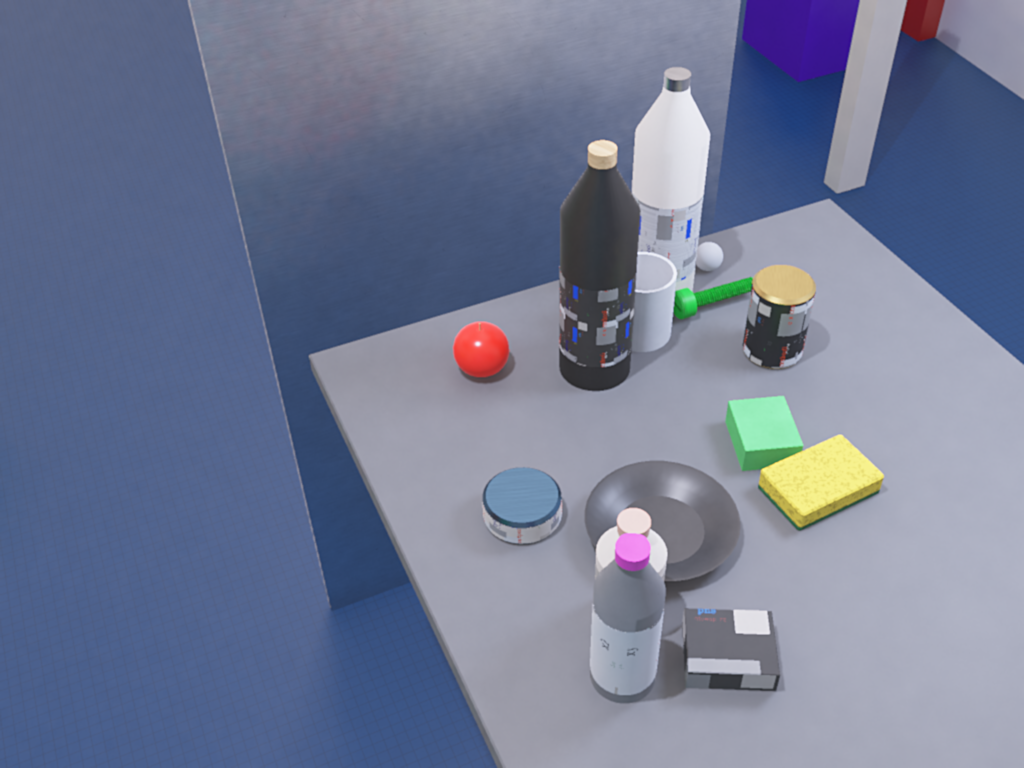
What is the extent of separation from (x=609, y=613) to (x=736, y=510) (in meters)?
0.28

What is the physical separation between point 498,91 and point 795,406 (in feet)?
2.15

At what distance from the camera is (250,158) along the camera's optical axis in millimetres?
1535

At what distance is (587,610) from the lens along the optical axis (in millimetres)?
1121

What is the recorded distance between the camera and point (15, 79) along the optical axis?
3893 mm

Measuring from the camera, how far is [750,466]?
4.087ft

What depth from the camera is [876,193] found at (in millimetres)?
3265

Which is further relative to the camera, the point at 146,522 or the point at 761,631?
the point at 146,522

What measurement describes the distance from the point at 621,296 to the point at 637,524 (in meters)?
0.34

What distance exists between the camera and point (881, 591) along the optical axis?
1129 mm

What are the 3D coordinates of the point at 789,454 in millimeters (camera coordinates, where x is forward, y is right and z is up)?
(1238, 308, -78)

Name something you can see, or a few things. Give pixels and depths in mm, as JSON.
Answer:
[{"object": "sponge", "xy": [820, 482], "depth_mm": 1198}, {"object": "bottle", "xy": [626, 622], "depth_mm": 954}]

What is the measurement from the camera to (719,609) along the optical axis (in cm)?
108.4

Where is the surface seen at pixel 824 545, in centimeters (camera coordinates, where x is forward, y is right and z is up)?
(117.3, 32.8, -17.0)

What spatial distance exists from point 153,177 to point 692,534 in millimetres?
2702

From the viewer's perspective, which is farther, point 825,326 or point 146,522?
point 146,522

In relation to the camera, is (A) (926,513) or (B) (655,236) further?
(B) (655,236)

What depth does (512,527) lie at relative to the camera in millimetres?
1161
